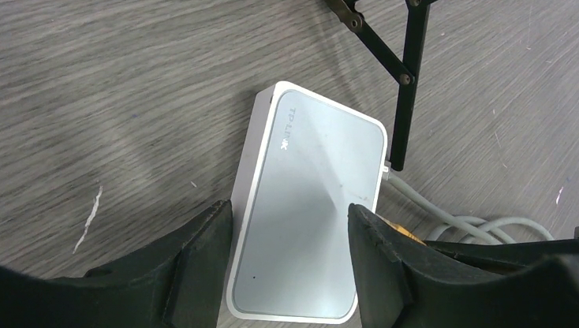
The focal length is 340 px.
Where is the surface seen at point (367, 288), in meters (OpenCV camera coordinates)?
(0.024, 0.038, 0.104)

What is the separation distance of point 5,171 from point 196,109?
7.2cm

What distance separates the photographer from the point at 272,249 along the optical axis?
0.472 feet

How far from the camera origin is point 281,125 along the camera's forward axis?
0.145 m

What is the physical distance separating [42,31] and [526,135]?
38.1cm

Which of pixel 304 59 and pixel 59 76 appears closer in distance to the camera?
pixel 59 76

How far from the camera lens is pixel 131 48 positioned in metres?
0.138

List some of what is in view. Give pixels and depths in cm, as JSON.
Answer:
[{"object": "switch", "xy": [308, 205], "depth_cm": 15.2}]

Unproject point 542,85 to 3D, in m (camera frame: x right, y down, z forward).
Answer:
(0.264, -0.082, 0.348)

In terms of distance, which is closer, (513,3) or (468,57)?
(468,57)

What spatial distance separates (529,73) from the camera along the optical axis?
0.332 m

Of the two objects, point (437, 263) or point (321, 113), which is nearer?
point (437, 263)

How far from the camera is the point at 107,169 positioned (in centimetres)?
13.3

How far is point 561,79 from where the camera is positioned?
0.375 meters

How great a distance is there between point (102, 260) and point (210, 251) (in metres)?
0.054

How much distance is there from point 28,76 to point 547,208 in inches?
17.35

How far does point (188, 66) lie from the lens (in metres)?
0.150

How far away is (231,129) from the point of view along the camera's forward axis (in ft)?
0.528
